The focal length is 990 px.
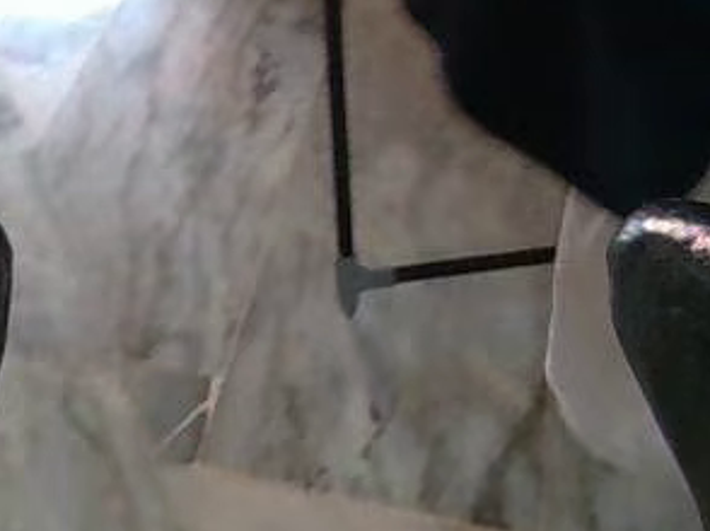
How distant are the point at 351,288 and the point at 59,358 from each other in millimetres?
301

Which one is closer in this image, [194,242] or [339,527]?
[339,527]

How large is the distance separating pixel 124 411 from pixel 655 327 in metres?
0.873

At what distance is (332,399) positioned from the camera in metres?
0.947

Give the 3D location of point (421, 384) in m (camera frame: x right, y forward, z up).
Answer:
(0.062, 0.962, -0.114)

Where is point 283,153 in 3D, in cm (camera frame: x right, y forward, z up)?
(-8.6, 115.5, 13.4)

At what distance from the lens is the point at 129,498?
0.872 metres

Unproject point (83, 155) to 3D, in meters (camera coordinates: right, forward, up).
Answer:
(-0.324, 1.137, 0.131)

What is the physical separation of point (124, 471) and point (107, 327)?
0.537 ft

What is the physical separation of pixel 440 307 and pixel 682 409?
0.927 meters

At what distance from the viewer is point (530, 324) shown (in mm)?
1013

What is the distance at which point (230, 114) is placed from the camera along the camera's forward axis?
1.195 m

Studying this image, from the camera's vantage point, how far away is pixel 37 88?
47.73 inches

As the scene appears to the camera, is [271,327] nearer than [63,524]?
No

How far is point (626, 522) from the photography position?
2.914 feet

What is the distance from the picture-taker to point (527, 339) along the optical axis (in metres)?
1.000

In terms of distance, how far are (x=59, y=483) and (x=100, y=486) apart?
0.123 ft

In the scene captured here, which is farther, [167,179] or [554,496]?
[167,179]

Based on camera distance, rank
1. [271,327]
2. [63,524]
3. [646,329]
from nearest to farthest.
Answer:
[646,329] → [63,524] → [271,327]

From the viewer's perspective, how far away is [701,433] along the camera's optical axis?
0.302 ft

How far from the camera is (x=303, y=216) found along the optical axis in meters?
1.094

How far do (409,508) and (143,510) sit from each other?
235mm

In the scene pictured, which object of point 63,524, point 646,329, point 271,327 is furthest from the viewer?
point 271,327
